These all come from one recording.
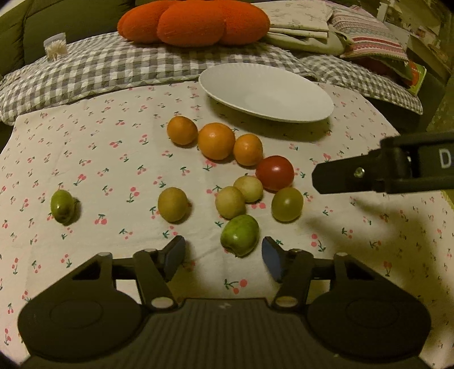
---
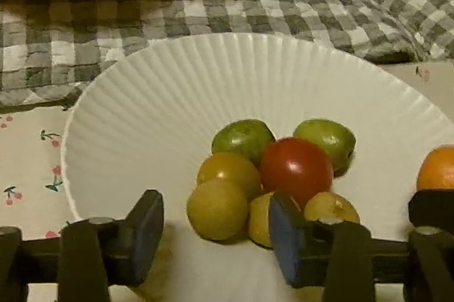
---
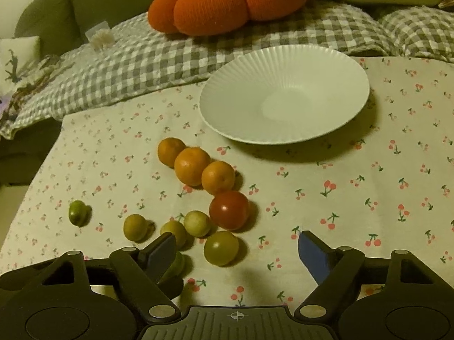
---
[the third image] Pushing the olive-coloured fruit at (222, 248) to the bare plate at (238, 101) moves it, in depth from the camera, farther
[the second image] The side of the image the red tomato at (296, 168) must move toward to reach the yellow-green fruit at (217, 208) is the left.
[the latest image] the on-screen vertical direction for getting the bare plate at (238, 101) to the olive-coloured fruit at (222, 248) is down
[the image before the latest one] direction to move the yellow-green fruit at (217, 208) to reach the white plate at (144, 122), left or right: left
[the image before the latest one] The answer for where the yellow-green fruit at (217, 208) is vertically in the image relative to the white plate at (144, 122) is down.
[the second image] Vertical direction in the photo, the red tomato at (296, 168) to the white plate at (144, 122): up.
